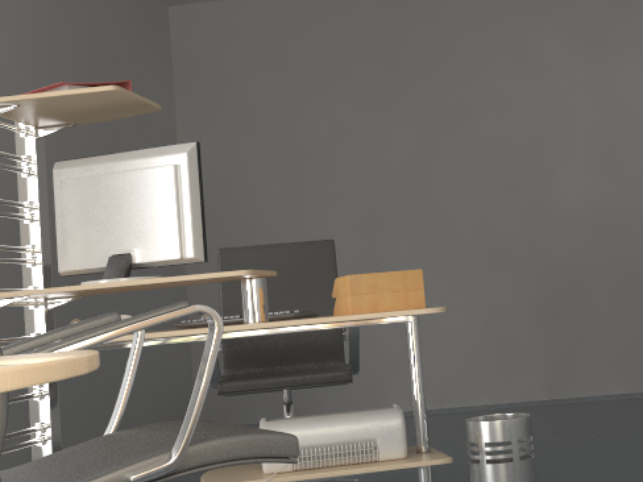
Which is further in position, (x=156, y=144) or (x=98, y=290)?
(x=156, y=144)

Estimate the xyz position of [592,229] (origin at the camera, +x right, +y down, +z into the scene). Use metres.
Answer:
(1.81, -0.07, 7.71)

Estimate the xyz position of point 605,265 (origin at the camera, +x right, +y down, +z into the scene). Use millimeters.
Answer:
(1896, 167, 7682)

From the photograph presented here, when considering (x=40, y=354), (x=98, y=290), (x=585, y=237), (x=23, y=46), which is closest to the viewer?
(x=40, y=354)

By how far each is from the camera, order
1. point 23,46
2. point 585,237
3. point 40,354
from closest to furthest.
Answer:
point 40,354 < point 23,46 < point 585,237

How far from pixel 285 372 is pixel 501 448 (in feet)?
3.36

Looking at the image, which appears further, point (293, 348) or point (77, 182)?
point (293, 348)

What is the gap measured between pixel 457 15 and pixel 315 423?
497 centimetres

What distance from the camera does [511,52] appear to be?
25.8 feet

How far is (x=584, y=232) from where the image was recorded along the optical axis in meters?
7.72

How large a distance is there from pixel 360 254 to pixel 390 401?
1010 mm

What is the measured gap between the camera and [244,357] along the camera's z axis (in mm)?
4780

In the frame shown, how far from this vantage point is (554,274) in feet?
25.4

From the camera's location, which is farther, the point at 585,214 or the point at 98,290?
the point at 585,214

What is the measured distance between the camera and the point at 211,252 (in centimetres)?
825

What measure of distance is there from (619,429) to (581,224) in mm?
2057

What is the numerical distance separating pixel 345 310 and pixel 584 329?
14.8 feet

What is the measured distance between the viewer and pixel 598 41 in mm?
7754

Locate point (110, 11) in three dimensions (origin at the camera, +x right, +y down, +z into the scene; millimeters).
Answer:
(-1284, -1409, 7286)

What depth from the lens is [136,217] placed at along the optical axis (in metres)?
3.71

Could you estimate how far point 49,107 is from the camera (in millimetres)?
3763

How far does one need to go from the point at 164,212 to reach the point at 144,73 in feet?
14.1

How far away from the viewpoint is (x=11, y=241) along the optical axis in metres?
5.79
